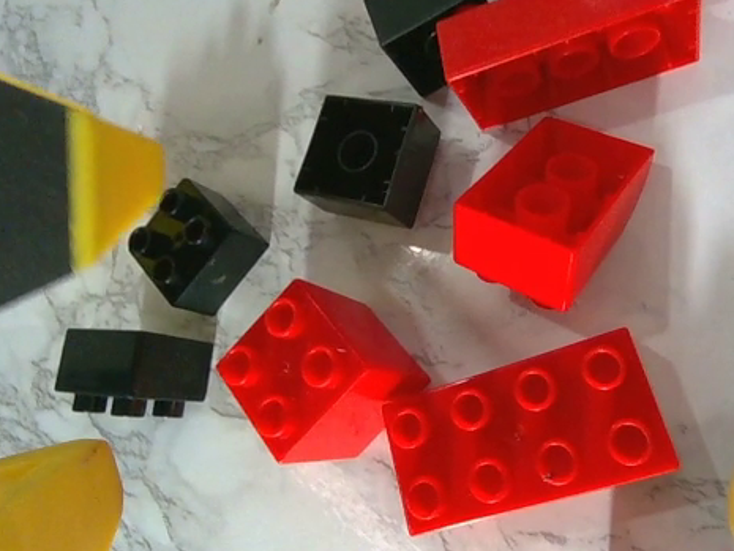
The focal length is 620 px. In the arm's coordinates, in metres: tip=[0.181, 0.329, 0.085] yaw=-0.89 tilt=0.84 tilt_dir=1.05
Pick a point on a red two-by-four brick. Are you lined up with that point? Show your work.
Red two-by-four brick: at (564, 422)
Going straight down, the gripper lands at: (514, 470)
Error right in the picture ≈ 0.012 m
Error up in the picture ≈ 0.011 m
Picture right, in the arm's axes = (cos(yaw), sin(yaw)) = (cos(-0.89), sin(-0.89)) = (0.629, -0.777)
Picture up, in the arm's axes = (-sin(yaw), cos(yaw)) = (0.777, 0.629)
Move = error right × picture right + error up × picture up = 0.012 × (0.629, -0.777) + 0.011 × (0.777, 0.629) = (0.016, -0.002) m
New position = tip + move = (0.181, 0.329) + (0.016, -0.002) = (0.197, 0.327) m
Length of the move = √(0.016² + (-0.002)²) = 0.016 m
Lined up (within 0.02 m)? 0.016 < 0.02, so yes
